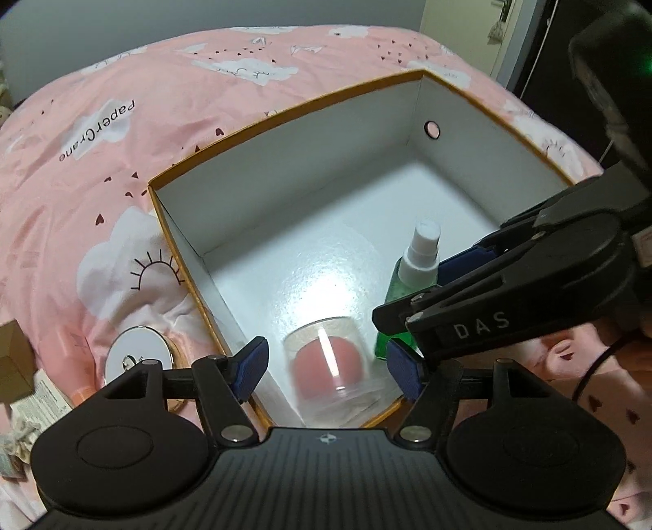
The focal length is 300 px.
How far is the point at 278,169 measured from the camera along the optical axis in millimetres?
264

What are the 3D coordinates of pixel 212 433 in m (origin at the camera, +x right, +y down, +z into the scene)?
(-0.027, 0.037, 0.060)

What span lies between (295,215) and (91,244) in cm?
21.0

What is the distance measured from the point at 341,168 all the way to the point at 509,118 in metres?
0.344

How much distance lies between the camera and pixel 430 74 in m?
0.260

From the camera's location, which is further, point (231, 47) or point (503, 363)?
point (231, 47)

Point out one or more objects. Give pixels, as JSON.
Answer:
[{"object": "round white compact", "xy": [138, 359]}, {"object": "pink bedspread", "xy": [82, 183]}, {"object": "clear glass jar", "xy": [326, 362]}]

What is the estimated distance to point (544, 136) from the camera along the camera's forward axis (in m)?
0.379

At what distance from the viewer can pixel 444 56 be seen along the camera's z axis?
781 millimetres

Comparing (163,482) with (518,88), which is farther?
(518,88)

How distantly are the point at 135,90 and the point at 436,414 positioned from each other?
0.598 meters

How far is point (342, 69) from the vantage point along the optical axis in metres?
0.637

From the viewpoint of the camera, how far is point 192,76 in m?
0.420

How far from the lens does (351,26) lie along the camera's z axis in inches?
33.90

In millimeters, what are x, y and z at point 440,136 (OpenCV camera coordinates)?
(130, -157, 309)

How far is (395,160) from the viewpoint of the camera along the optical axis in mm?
348

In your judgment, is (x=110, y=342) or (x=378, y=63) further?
(x=378, y=63)

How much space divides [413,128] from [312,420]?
334mm
